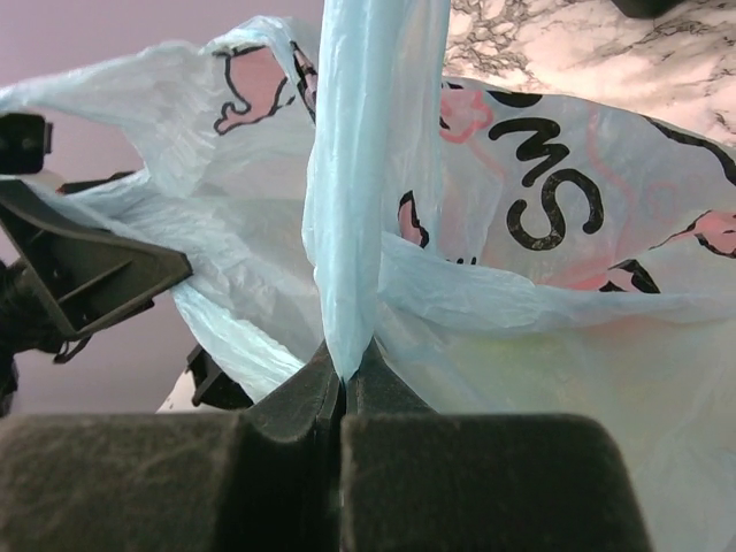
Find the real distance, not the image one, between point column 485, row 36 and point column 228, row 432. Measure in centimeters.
They're about 49.2 cm apart.

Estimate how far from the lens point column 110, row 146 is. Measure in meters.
Its depth is about 0.596 m.

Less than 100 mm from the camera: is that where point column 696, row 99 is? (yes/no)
No

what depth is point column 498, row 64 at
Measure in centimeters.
About 41.9 cm from the camera.

